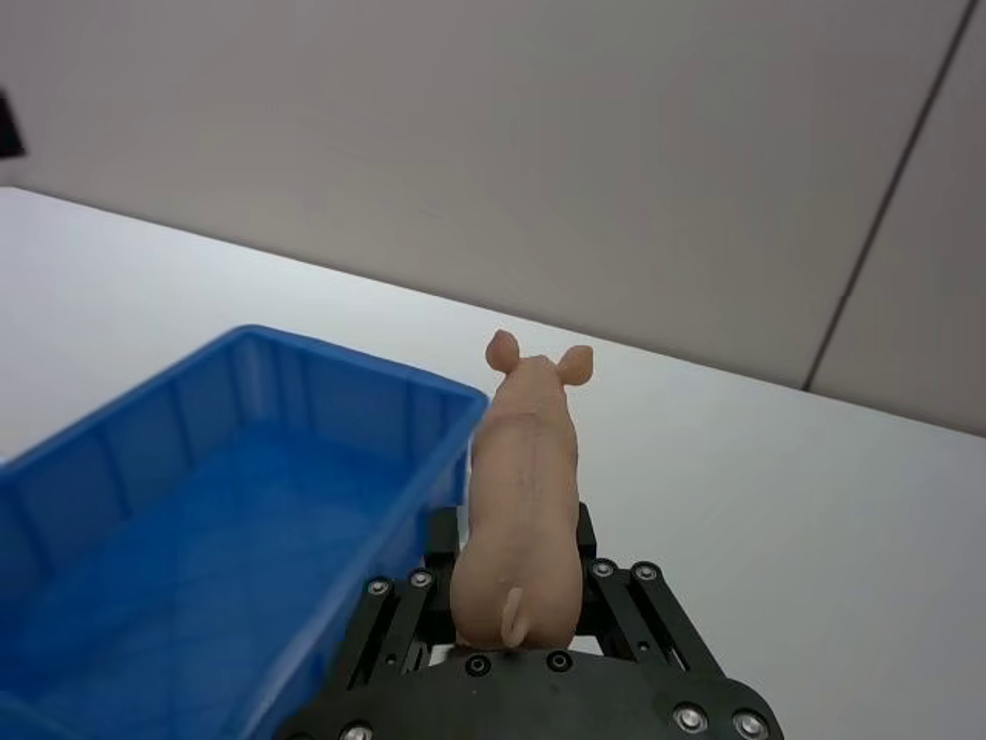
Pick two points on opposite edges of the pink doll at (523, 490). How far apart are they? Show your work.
Actual span ≈ 2.7 cm
Edges: (469, 488), (578, 493)
Span in the image = √((578 − 469)² + (493 − 488)²) = 109 px
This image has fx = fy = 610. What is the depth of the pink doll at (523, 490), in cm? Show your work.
Distance from the camera = focal length × actual span ÷ span in the image = 610 × 2.7 ÷ 109 = 15.1 cm
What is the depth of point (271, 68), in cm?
58.0
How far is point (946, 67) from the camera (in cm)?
39.3
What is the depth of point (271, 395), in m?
0.410
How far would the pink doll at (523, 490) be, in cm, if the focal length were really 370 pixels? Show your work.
Distance from the camera = focal length × actual span ÷ span in the image = 370 × 2.7 ÷ 109 = 9.2 cm
